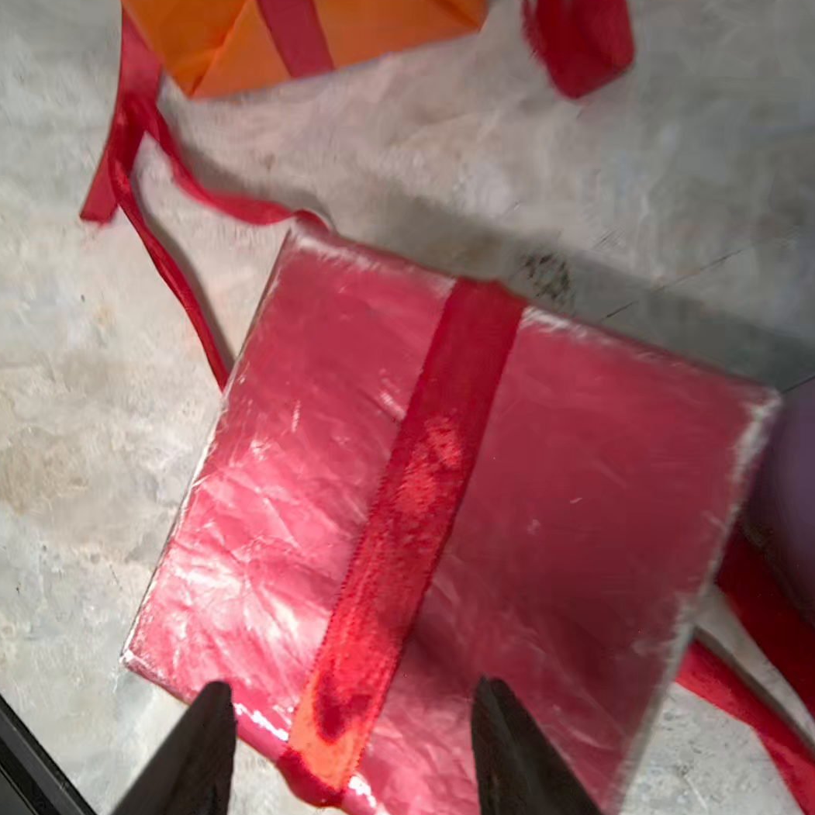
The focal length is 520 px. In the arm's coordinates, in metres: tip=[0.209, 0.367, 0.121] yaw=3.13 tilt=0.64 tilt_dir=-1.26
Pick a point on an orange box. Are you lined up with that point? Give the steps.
Orange box: at (247, 21)
Spot straight below the gripper: (378, 648)
Gap right in the picture ≈ -0.057 m
Gap up in the picture ≈ 0.204 m
Picture right, in the arm's axes = (cos(yaw), sin(yaw)) = (cos(3.13), sin(3.13)) = (-1.000, 0.012)
Picture up, in the arm's axes = (-sin(yaw), cos(yaw)) = (-0.012, -1.000)
Move = gap right * picture right + gap up * picture up = -0.057 * (-1.000, 0.012) + 0.204 * (-0.012, -1.000) = (0.055, -0.205) m
Goal = tip + move = (0.209, 0.367) + (0.055, -0.205) = (0.264, 0.162) m
Length of the move = sqrt(0.055^2 + (-0.205)^2) = 0.212 m
Lined up (within 0.02 m)? 0.212 >= 0.02, so no
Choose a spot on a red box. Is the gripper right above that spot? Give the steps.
Red box: at (619, 450)
Spot straight below the gripper: (378, 648)
Gap right in the picture ≈ 0.058 m
Gap up in the picture ≈ 0.047 m
Picture right, in the arm's axes = (cos(yaw), sin(yaw)) = (cos(3.13), sin(3.13)) = (-1.000, 0.012)
Picture up, in the arm's axes = (-sin(yaw), cos(yaw)) = (-0.012, -1.000)
Move = gap right * picture right + gap up * picture up = 0.058 * (-1.000, 0.012) + 0.047 * (-0.012, -1.000) = (-0.059, -0.046) m
Goal = tip + move = (0.209, 0.367) + (-0.059, -0.046) = (0.150, 0.321) m
Length of the move = sqrt((-0.059)^2 + (-0.046)^2) = 0.075 m
Lined up (within 0.02 m)? 0.075 >= 0.02, so no
